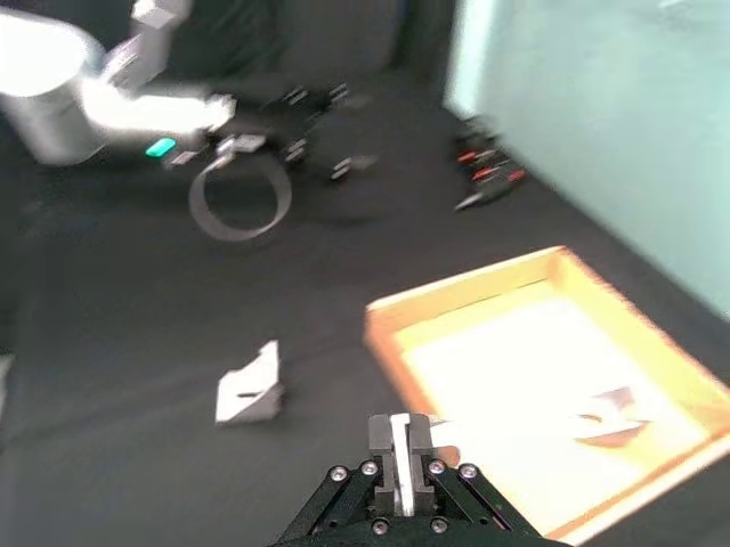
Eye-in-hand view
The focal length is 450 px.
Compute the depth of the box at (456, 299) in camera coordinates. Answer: about 0.396 meters
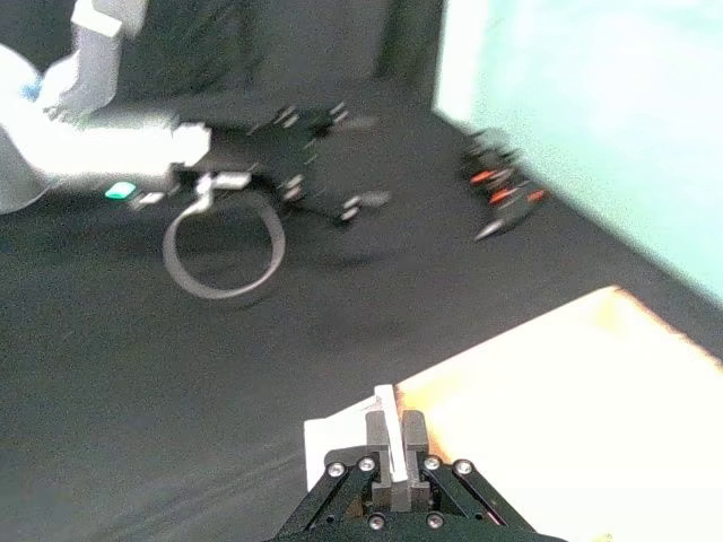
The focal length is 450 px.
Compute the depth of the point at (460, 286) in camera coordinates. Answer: about 0.401 meters
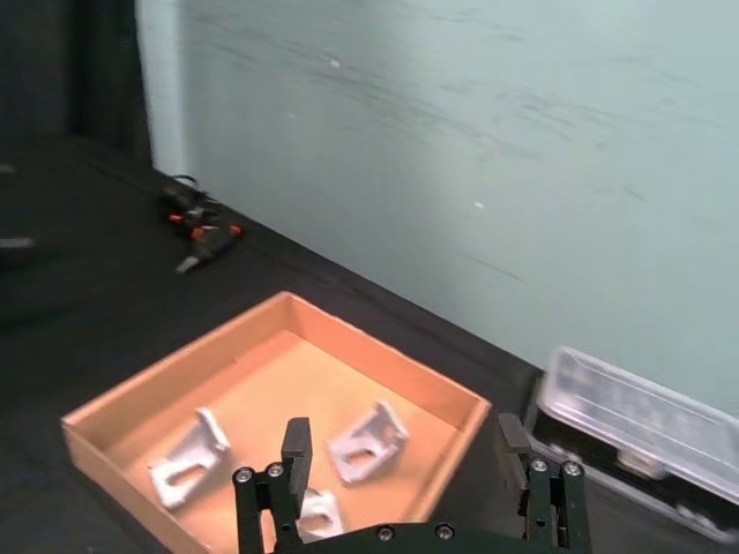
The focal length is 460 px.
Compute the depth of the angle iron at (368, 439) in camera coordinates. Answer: about 0.327 meters
